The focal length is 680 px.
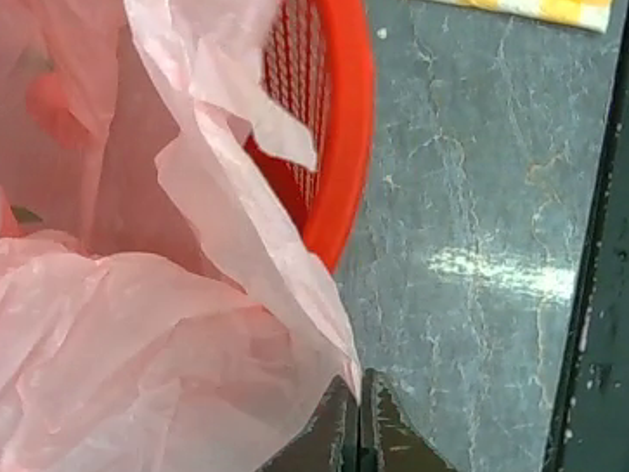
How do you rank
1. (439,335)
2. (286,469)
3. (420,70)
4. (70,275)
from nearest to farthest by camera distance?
(286,469), (70,275), (439,335), (420,70)

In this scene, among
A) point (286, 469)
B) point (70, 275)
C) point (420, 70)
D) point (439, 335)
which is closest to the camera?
point (286, 469)

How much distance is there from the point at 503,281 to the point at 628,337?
80 millimetres

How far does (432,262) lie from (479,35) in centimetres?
15.3

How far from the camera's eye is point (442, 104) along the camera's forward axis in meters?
0.431

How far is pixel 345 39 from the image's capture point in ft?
0.662

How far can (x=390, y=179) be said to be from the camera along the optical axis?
42.2 cm

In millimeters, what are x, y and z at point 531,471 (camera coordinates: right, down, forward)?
(124, 134, 368)

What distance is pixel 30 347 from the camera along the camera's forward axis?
0.190m

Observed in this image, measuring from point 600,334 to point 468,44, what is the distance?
20.0 centimetres

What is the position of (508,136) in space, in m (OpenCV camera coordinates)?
(0.121, -0.062, 0.422)

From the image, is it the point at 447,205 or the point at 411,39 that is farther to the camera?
the point at 411,39

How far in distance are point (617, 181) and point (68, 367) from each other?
342mm

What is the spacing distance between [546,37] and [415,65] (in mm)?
87

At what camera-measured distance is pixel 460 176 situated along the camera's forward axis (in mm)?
418

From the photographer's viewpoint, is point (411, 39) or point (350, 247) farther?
point (411, 39)

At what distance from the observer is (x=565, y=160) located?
16.31 inches

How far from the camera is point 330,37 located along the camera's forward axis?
20.5cm

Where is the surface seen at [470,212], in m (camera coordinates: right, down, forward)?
(0.095, -0.014, 0.411)

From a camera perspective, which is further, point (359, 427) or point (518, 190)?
point (518, 190)

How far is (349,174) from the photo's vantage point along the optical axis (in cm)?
19.2

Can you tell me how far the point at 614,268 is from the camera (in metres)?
0.393

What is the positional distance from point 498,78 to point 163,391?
0.328m
